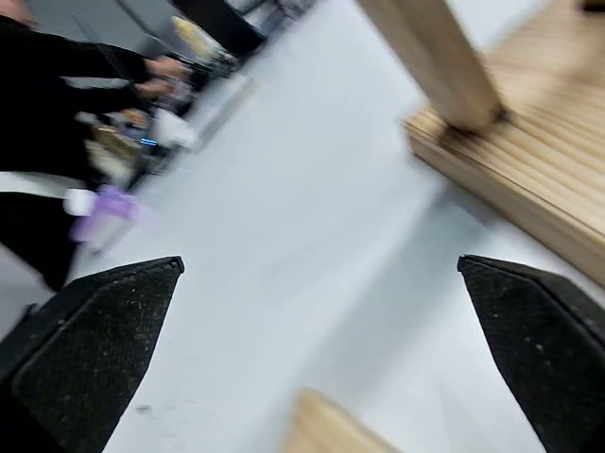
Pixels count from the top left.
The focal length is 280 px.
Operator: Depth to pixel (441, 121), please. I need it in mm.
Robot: 207 millimetres
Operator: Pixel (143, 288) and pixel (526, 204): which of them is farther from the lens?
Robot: pixel (526, 204)
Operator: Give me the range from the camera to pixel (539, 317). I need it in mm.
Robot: 63 millimetres
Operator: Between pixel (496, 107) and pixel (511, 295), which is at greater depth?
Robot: pixel (496, 107)
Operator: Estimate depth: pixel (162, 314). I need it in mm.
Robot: 88 millimetres
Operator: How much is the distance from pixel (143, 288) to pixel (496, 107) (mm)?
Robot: 203 millimetres
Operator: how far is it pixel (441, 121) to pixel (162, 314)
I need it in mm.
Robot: 214 millimetres
